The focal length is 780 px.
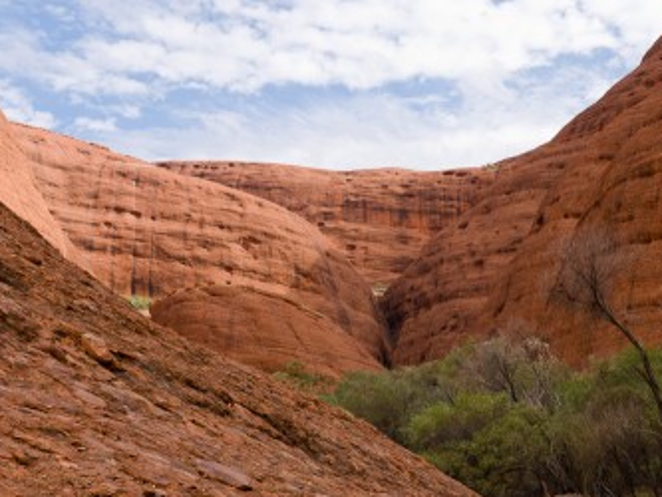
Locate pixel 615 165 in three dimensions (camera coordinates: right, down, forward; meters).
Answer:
(16.20, -4.70, 43.68)

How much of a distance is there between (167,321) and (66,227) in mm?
19281

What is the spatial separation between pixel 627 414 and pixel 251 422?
14903 mm

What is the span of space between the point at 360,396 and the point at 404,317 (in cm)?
3743

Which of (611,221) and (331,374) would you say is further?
(331,374)

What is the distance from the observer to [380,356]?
64.9 meters

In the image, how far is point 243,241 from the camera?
68.9 m

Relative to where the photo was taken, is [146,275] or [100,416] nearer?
[100,416]

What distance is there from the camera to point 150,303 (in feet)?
205

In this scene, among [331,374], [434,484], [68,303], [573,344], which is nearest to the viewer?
[68,303]

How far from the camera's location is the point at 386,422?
31.8 m

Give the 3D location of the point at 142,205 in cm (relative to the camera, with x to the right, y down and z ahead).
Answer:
(-1612, -357, 6992)

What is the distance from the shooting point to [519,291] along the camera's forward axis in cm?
4734

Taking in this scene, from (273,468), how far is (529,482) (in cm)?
1886

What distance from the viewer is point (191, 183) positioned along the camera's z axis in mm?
73226

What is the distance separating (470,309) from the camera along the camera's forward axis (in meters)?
60.1

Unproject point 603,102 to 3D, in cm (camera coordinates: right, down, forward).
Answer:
(2125, -1137, 6016)

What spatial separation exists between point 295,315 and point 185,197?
2229 cm

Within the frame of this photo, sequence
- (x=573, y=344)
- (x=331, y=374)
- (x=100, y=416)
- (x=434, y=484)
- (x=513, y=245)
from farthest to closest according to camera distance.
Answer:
(x=513, y=245) → (x=331, y=374) → (x=573, y=344) → (x=434, y=484) → (x=100, y=416)

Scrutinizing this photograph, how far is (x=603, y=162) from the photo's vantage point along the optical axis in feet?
160

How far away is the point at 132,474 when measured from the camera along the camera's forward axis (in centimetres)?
412

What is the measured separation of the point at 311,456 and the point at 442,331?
55.1 m

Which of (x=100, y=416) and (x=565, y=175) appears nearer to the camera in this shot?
(x=100, y=416)
